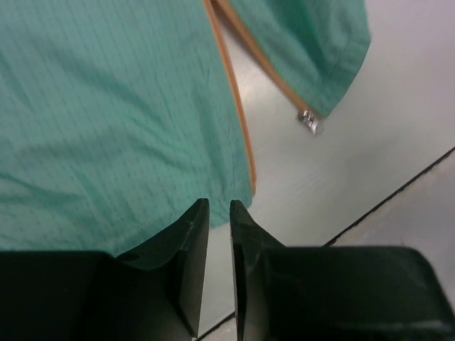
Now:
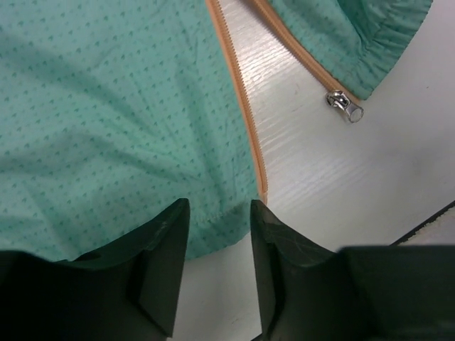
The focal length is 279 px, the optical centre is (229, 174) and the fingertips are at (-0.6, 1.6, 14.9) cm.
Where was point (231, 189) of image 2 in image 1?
[231, 177]
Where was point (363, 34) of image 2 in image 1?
[323, 72]
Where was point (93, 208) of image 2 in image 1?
[122, 189]
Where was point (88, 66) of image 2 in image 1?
[130, 80]
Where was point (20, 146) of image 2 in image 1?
[74, 137]
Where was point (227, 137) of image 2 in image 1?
[229, 139]
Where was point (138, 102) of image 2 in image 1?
[163, 110]
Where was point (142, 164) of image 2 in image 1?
[163, 157]
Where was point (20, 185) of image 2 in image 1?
[69, 167]
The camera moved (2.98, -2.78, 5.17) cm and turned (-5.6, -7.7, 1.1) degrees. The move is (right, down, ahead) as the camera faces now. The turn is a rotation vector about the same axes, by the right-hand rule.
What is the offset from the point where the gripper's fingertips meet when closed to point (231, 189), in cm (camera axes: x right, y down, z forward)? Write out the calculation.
In image 1: (231, 177)
Lens distortion: small
Without the rotation = (231, 177) rotated by (5.6, 7.7, -1.1) degrees = (269, 149)
Disparity in y = 149 - 189 = -40 px
Pixels from centre = 149 - 174 = -25 px
Depth = (focal length · move down - pixels from centre · move ahead) / disparity = (279 · (-2.78) - (-25) · 5.17) / (-40) = (-775.62 - (-129.25)) / (-40) = -646.37 / (-40) = 16.2 cm
Right of the camera = (x - centre x) · depth / focal length = (231 - 229) · 16.2 / 279 = 0.1 cm
Down from the camera = (y - centre y) · depth / focal length = (189 - 174) · 16.2 / 279 = 0.9 cm
From the fingertips = (right, down, depth) - fingertips = (0.1, 0.9, 16.2) - (-0.6, 1.6, 14.9) = (0.7, -0.7, 1.3) cm
Between the fingers? maybe
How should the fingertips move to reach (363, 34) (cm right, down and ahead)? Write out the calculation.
In image 1: (323, 72)
Lens distortion: small
Without the rotation = (323, 72) rotated by (5.6, 7.7, -1.1) degrees = (370, 30)
Disparity in x = 370 - 363 = 7 px, too small to triangulate
Depth by eye ≈ 17.6 cm
Right of the camera ≈ 8.6 cm
Down from the camera ≈ -9.0 cm
From the fingertips = (right, down, depth) - fingertips = (8.6, -9.0, 17.6) - (-0.6, 1.6, 14.9) = (9.2, -10.6, 2.7) cm
Between the fingers? no
